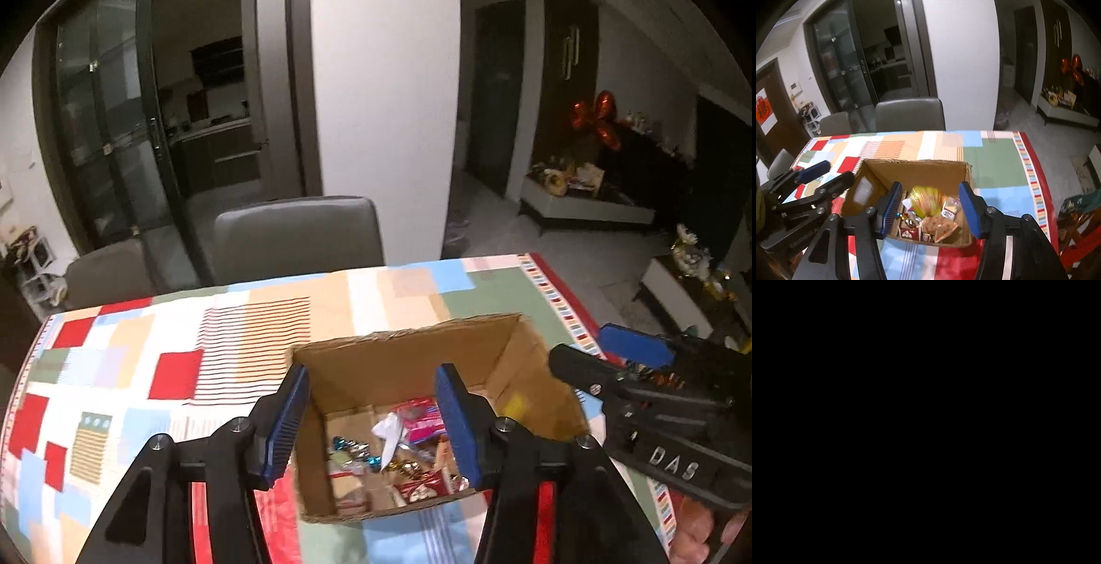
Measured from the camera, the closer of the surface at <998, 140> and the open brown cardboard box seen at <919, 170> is the open brown cardboard box seen at <919, 170>.
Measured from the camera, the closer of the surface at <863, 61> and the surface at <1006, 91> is the surface at <863, 61>.
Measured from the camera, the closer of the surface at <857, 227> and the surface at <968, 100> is the surface at <857, 227>.
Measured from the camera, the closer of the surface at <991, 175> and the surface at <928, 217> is the surface at <928, 217>.
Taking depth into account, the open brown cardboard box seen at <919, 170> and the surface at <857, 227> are twenty-one centimetres apart.
